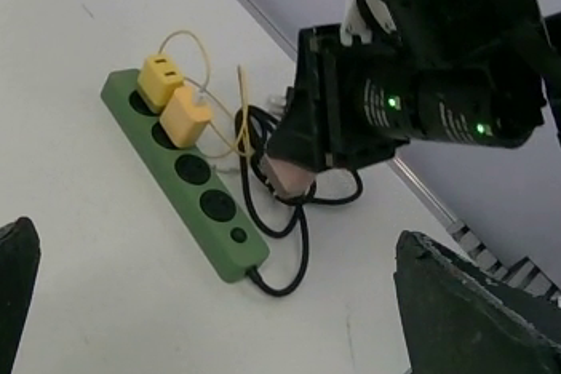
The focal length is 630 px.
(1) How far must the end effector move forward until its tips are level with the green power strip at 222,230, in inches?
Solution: roughly 9.5 in
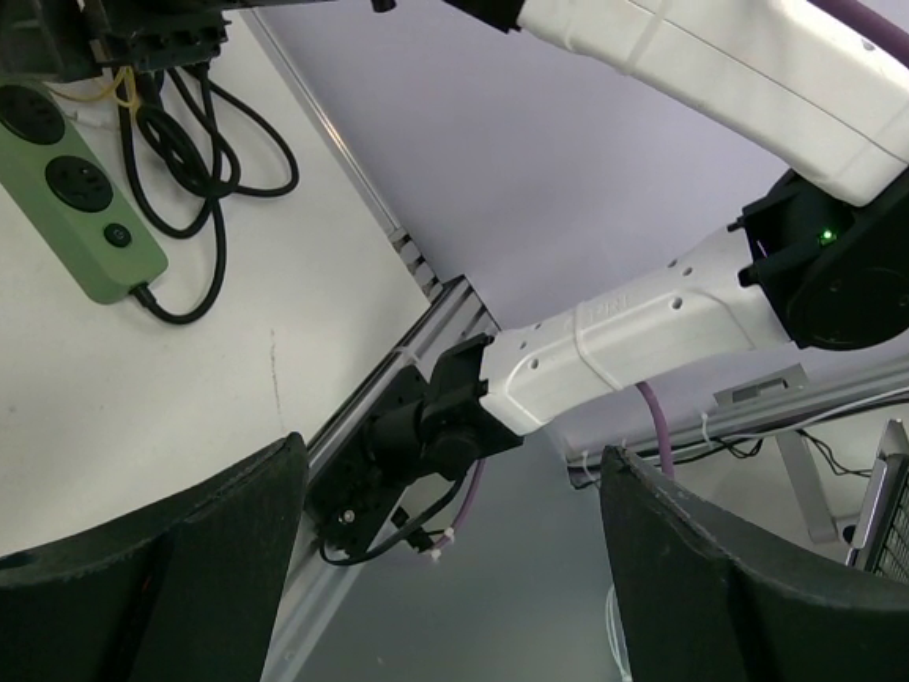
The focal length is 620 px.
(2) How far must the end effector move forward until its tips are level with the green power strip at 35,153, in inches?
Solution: roughly 9.7 in
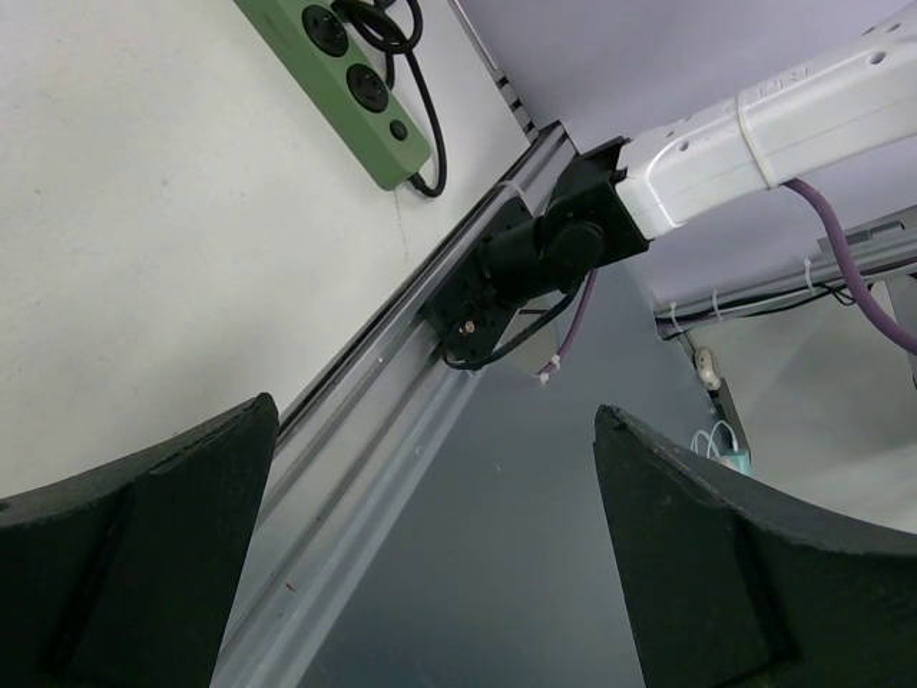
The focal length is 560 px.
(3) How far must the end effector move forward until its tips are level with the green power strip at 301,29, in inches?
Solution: roughly 12.4 in
